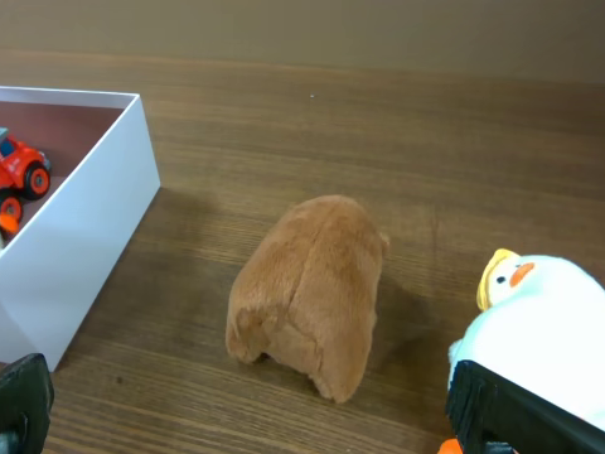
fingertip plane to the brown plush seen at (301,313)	3 in
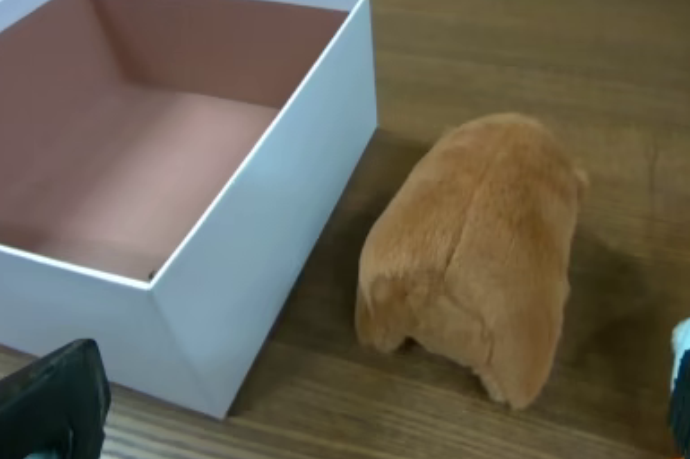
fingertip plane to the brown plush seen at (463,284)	4 in
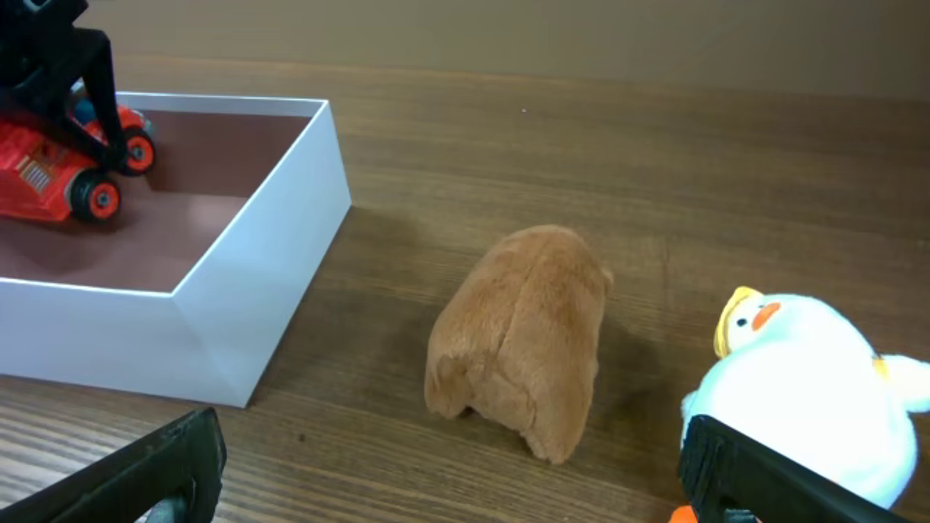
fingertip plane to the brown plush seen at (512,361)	3 in
